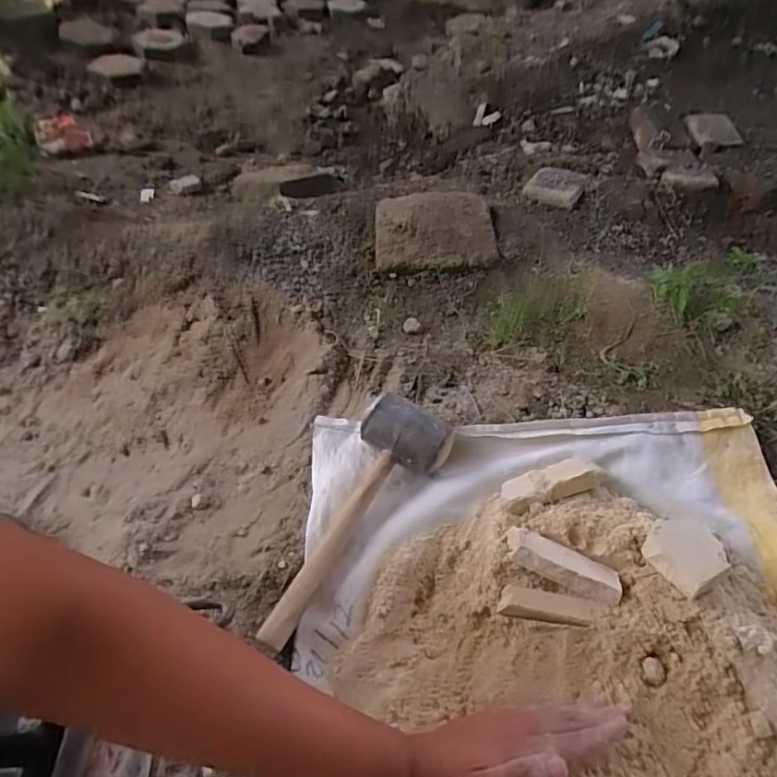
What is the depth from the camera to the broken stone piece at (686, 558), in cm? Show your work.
Edge pixels: (654, 522), (713, 581)
Actual size across the line of sight ≈ 7.8 cm
Size in pixels = √((713 - 654)² + (581 - 522)²) = 83 px
Focal length ≈ 540 px
Distance from the camera = focal length × actual size / size in pixels = 540 × 7.8 / 83 = 50.7 cm
